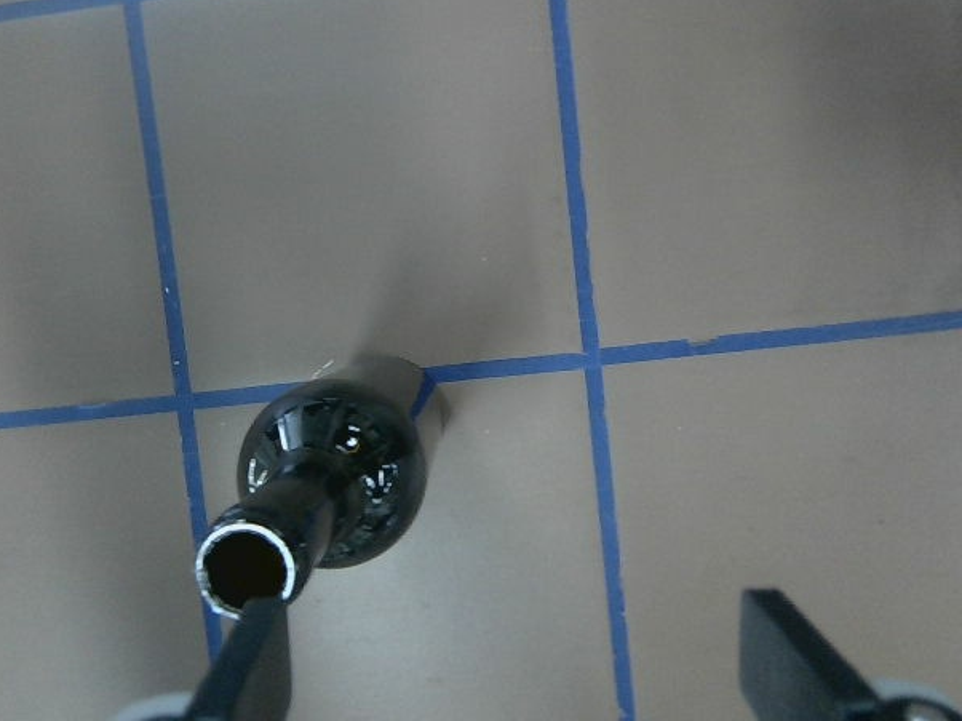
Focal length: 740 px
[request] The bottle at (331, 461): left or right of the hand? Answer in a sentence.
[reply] For alignment with the bottle at (331, 461), the direction of travel is left.
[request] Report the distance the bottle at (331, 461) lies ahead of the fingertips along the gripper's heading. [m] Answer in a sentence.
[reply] In the pointing direction, the distance still to close between the jaws and the bottle at (331, 461) is 0.091 metres.
